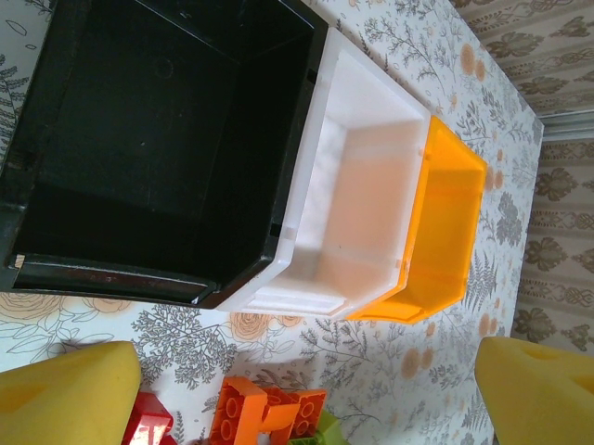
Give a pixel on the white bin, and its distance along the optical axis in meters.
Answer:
(362,204), 0.309 meters

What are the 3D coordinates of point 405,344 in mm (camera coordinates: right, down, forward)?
(127, 147, 437)

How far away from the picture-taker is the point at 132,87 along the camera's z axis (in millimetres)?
212

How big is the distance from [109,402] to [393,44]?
1.299 feet

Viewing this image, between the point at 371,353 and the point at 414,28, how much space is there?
362mm

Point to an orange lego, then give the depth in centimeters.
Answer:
[251, 413], 25.3 centimeters

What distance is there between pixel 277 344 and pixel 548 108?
701 millimetres

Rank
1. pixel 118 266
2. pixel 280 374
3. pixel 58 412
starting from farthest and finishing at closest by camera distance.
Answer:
pixel 280 374 → pixel 118 266 → pixel 58 412

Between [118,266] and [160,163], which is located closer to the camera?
[118,266]

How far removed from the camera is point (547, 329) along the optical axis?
2.220 ft

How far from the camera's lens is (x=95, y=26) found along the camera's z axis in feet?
0.647

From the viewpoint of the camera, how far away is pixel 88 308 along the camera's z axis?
0.209 metres

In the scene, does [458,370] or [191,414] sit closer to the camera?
[191,414]

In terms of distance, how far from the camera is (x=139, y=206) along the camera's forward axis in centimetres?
22.0

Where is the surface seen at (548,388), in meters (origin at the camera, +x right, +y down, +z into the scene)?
(0.047, 0.031, 0.068)

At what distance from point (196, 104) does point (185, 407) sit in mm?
210

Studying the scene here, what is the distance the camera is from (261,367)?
29.5 centimetres

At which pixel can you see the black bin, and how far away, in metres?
[167, 139], 0.227 metres

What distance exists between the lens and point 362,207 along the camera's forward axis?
1.010 ft

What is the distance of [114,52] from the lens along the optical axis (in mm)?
204
